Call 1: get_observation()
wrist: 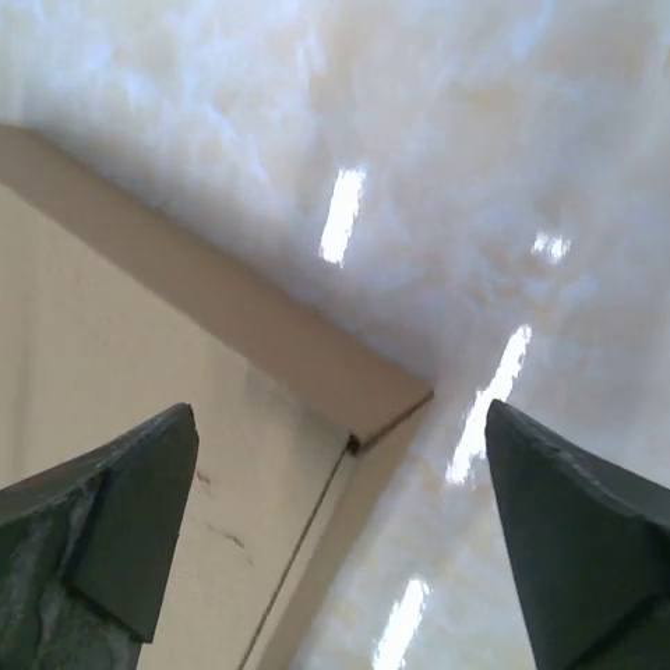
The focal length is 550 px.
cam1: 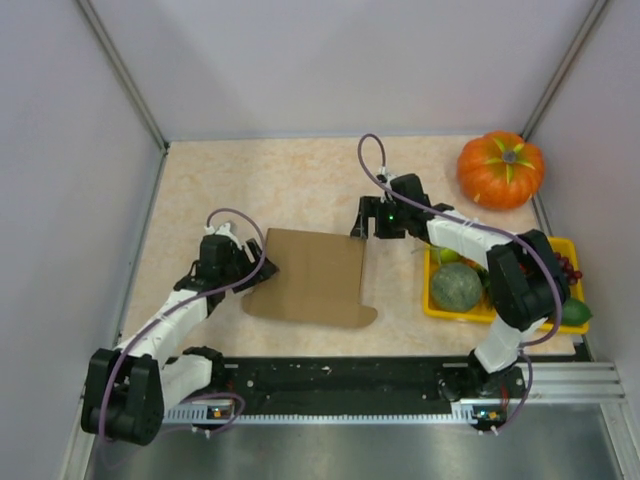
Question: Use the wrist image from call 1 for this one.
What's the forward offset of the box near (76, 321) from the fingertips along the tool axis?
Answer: 0.053 m

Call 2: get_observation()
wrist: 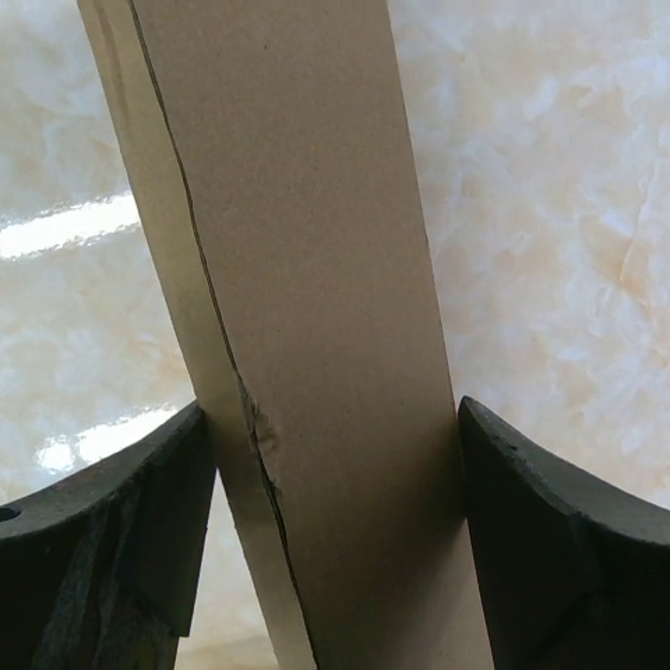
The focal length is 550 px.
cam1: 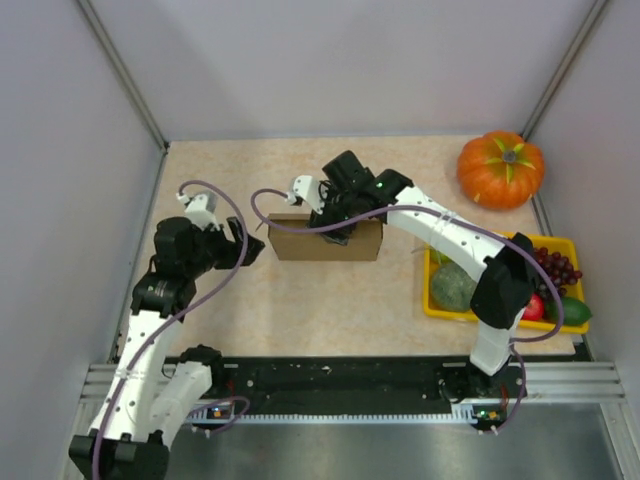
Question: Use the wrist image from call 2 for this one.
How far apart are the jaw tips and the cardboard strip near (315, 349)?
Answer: 0.040 m

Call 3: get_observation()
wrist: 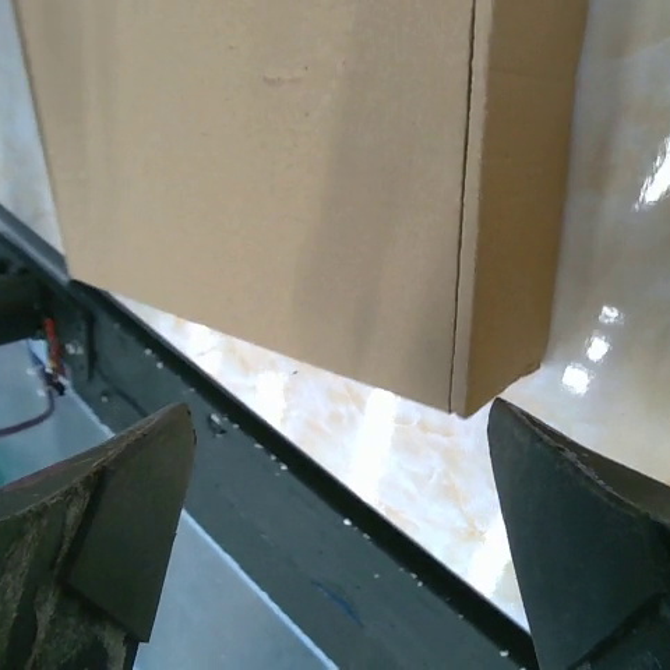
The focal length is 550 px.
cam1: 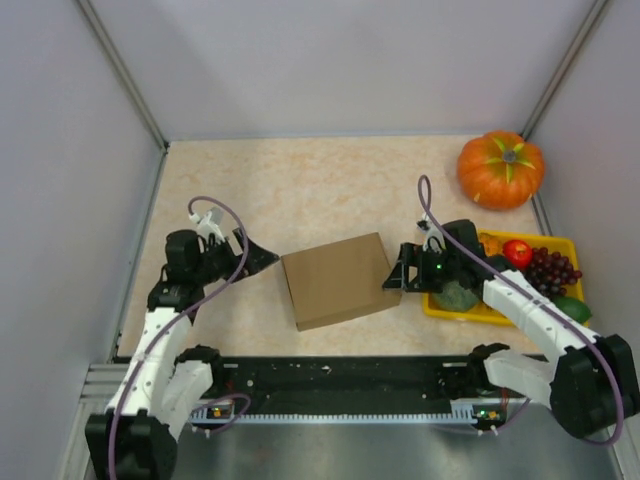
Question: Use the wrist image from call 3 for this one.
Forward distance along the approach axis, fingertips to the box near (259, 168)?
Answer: 0.085 m

